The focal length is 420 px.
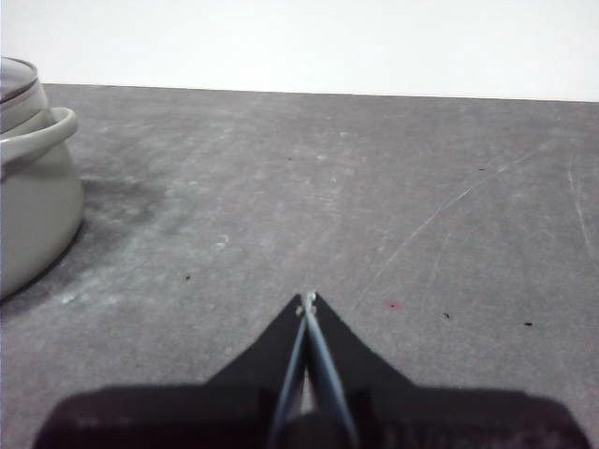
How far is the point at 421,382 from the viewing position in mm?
251

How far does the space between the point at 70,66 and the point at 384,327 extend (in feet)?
2.750

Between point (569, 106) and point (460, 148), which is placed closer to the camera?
point (460, 148)

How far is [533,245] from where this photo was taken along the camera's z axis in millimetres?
361

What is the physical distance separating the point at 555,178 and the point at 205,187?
1.262 ft

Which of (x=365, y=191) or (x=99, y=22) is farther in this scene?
(x=99, y=22)

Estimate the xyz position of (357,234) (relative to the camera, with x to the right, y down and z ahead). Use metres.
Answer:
(0.046, 0.010, 0.382)

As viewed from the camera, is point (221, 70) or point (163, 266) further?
point (221, 70)

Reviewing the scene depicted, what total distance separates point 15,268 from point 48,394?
0.318 feet

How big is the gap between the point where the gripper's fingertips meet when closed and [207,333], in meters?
0.173

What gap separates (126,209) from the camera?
16.76 inches

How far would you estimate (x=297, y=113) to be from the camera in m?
0.669

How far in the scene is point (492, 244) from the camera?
0.364m

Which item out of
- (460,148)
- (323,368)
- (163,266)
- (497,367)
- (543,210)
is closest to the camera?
(323,368)

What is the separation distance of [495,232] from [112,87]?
743 millimetres

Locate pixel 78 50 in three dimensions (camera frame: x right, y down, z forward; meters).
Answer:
(-0.437, -0.330, 0.809)

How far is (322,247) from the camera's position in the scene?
0.366 m

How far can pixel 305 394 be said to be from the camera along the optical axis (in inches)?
9.53

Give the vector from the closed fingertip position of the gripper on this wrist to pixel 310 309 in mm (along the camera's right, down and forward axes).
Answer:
(1, -2, -15)

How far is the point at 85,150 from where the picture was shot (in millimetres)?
556

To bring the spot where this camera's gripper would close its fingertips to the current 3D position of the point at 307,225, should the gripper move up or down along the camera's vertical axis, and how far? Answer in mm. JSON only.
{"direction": "up", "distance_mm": 23}

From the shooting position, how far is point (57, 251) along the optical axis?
0.333m

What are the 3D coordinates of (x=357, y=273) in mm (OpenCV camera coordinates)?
(40, 40, 335)

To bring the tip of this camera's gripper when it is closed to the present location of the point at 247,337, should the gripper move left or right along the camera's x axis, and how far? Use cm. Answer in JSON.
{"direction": "left", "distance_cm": 4.0}

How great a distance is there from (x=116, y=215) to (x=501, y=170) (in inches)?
16.40

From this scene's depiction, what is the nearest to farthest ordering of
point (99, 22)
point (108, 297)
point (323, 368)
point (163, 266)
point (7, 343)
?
1. point (323, 368)
2. point (7, 343)
3. point (108, 297)
4. point (163, 266)
5. point (99, 22)

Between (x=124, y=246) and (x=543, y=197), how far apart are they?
407 mm
